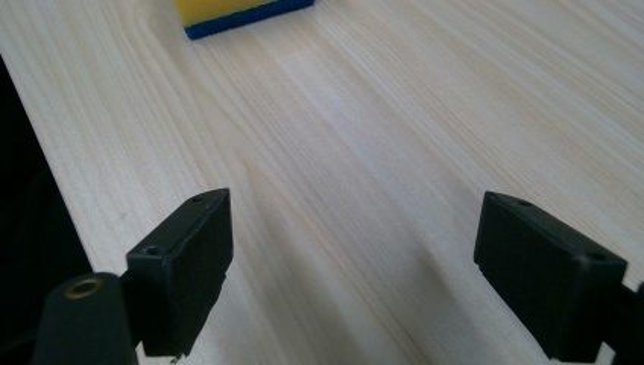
The spot at pixel [549, 276] vs the spot at pixel [145, 143], which is nearer the lens? Return JSON. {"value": "spot at pixel [549, 276]"}
Camera-to-spot at pixel [591, 23] range in cm? Return JSON. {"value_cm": 16.2}
From where this photo was taken, how far away is the spot at pixel [448, 242] in cm? Return JSON. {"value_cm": 12.2}
What's the spatial distance between the spot at pixel [347, 199] and the spot at pixel [549, 276] in cm? Return JSON. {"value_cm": 7.3}
camera to the spot at pixel [173, 311] distance pls
(in cm) Return JSON. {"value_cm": 6.3}
Tell me the distance between the camera and the spot at pixel [374, 326]. (in cm) Return JSON. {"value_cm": 11.2}
Can you tell how far the spot at pixel [347, 199] is from the camera in cm? Return JSON. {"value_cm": 12.9}
